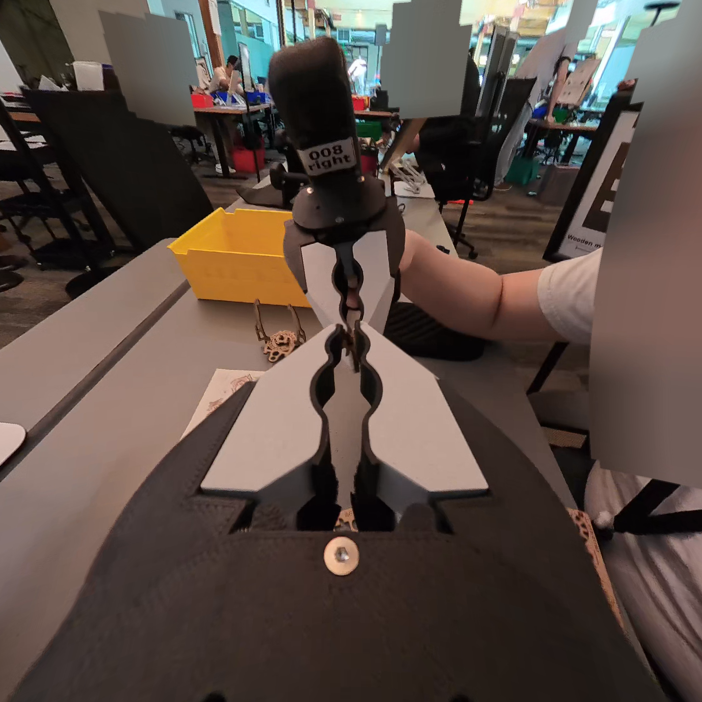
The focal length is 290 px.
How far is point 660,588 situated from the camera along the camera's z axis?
0.917 feet

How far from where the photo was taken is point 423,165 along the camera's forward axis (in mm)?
1931

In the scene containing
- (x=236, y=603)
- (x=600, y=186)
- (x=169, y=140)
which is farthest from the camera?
(x=169, y=140)

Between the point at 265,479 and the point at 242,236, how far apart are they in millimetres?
692

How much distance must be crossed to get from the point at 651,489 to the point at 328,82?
0.422 metres

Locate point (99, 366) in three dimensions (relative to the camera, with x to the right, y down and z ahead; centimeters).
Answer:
(-35.2, 2.2, 41.3)

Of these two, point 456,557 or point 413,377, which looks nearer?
point 456,557

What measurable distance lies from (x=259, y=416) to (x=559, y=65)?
5.158m

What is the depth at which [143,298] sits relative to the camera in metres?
0.543

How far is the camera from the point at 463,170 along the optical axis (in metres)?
1.917

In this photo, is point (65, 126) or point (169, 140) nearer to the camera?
point (65, 126)

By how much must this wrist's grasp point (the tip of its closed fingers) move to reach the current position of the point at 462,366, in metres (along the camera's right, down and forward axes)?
(0.169, 0.038, 0.292)

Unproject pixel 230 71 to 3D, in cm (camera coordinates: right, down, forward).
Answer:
(-148.2, -343.8, 362.3)

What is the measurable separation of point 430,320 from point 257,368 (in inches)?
11.41

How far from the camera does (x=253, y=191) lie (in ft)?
3.786

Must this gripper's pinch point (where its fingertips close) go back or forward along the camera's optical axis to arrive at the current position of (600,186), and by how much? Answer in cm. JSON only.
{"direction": "forward", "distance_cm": 43.7}

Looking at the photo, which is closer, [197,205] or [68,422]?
[68,422]

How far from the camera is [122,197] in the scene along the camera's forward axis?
791 millimetres

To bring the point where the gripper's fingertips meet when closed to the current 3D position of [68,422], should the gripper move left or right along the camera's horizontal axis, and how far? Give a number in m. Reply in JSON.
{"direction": "left", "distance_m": 0.329}

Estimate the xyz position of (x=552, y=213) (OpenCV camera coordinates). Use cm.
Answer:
(227.8, -155.5, 332.7)

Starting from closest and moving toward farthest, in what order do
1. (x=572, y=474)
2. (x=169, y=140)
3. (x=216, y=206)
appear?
(x=572, y=474), (x=169, y=140), (x=216, y=206)

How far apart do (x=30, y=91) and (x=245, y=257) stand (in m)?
0.670

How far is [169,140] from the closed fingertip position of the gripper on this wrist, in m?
1.267

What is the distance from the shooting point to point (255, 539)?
0.172 ft

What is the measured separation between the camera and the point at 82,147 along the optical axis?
712mm

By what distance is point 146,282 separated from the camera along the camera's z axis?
0.587 meters

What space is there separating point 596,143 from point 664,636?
0.751 metres
